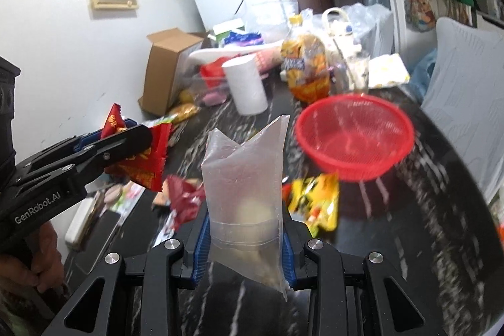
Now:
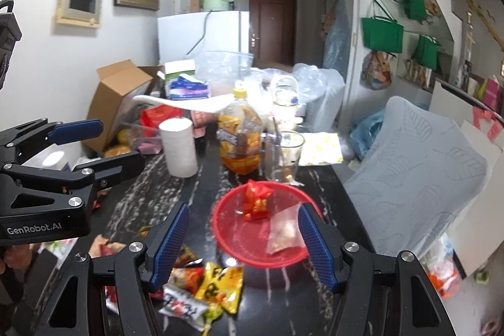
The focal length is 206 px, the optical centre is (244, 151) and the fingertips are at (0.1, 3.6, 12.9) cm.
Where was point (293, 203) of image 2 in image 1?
[374, 111]
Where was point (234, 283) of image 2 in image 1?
[329, 193]
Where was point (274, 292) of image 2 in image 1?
[373, 207]
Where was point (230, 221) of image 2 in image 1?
[313, 133]
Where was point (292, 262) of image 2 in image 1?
[388, 165]
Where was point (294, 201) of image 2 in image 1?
[375, 109]
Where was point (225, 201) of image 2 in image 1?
[304, 114]
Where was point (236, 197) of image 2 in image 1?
[315, 111]
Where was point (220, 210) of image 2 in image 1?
[301, 122]
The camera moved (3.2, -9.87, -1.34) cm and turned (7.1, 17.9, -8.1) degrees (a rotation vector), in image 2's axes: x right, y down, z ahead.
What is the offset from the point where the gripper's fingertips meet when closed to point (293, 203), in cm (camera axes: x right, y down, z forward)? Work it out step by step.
Same point in image 1: (374, 111)
Lens distortion: too large to triangulate
Estimated depth ≈ 37.1 cm
Right of the camera ≈ 9.3 cm
Down from the camera ≈ 9.8 cm
Offset = (right, down, depth) - fingertips = (9.3, 9.8, 37.1) - (0.1, 3.6, 12.9) = (9.2, 6.2, 24.2) cm
Between the fingers? no
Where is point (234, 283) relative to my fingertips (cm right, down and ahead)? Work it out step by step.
Same point in image 1: (329, 193)
Lens distortion: too large to triangulate
Estimated depth ≈ 24.4 cm
Right of the camera ≈ -1.4 cm
Down from the camera ≈ 18.4 cm
Offset = (right, down, depth) - fingertips = (-1.4, 18.4, 24.4) - (0.1, 3.6, 12.9) = (-1.5, 14.8, 11.5) cm
Between the fingers? no
